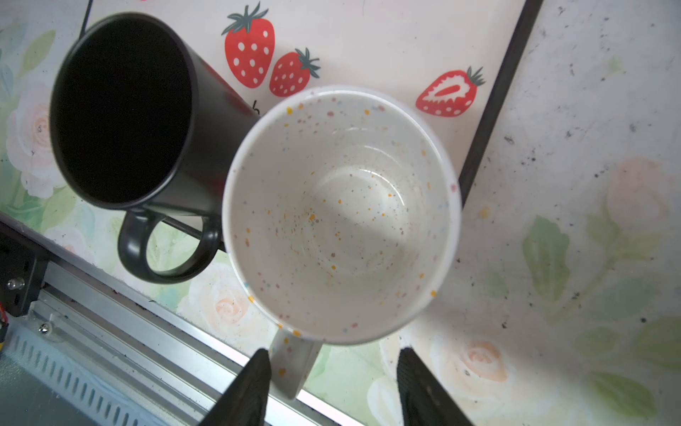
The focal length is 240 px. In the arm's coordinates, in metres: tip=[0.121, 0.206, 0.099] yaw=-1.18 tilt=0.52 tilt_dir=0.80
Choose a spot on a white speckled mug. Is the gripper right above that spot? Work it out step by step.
White speckled mug: at (341, 217)
Spot straight below the gripper: (357, 296)
Offset right in the picture: about -0.007 m
Offset up in the picture: about 0.056 m
Picture right, in the arm's axes = (cos(yaw), sin(yaw)) = (cos(-1.18), sin(-1.18)) = (0.381, -0.925)
Picture up, in the arm's axes = (-sin(yaw), cos(yaw)) = (0.925, 0.381)
Move = offset right * picture right + offset up * picture up = -0.007 * (0.381, -0.925) + 0.056 * (0.925, 0.381) = (0.049, 0.028) m
Target = tip + move = (0.121, 0.206) + (0.049, 0.028) = (0.170, 0.234) m
Length of the move = sqrt(0.049^2 + 0.028^2) = 0.056 m
Lined up (within 0.02 m)? 0.056 >= 0.02, so no
